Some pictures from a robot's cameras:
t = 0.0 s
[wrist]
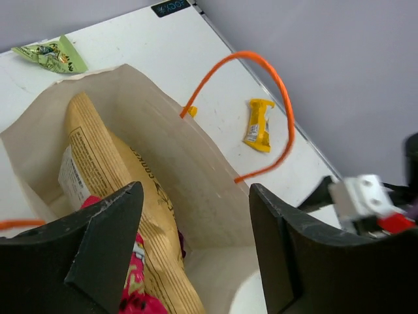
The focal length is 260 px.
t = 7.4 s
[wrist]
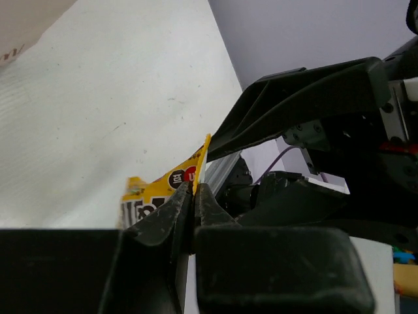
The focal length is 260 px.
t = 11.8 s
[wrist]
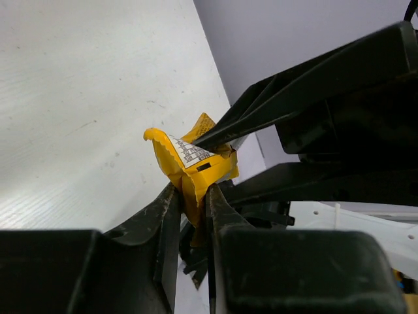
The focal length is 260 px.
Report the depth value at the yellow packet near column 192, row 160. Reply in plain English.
The camera is separated from the yellow packet near column 192, row 160 by 5.2in.

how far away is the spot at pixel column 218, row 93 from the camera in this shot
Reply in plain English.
From the viewpoint of this photo, the spot at pixel column 218, row 93 is 21.5in away.

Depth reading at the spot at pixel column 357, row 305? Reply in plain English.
Along the camera's viewing axis, the spot at pixel column 357, row 305 is 1.1in out.

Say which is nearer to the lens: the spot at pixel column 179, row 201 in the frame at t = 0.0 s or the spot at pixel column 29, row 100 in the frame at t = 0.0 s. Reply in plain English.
When the spot at pixel column 179, row 201 in the frame at t = 0.0 s and the spot at pixel column 29, row 100 in the frame at t = 0.0 s are compared by distance to the camera, the closer is the spot at pixel column 179, row 201 in the frame at t = 0.0 s.

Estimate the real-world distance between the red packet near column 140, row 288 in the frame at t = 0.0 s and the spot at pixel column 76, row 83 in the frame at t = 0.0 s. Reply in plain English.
From the red packet near column 140, row 288 in the frame at t = 0.0 s to the spot at pixel column 76, row 83 in the frame at t = 0.0 s it is 6.6in.

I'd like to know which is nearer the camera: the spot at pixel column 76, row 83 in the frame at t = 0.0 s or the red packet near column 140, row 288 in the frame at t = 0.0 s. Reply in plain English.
Of the spot at pixel column 76, row 83 in the frame at t = 0.0 s and the red packet near column 140, row 288 in the frame at t = 0.0 s, the shallower in depth is the red packet near column 140, row 288 in the frame at t = 0.0 s.

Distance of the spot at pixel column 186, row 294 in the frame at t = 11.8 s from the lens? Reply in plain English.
The picture puts the spot at pixel column 186, row 294 in the frame at t = 11.8 s at a depth of 15.7in.

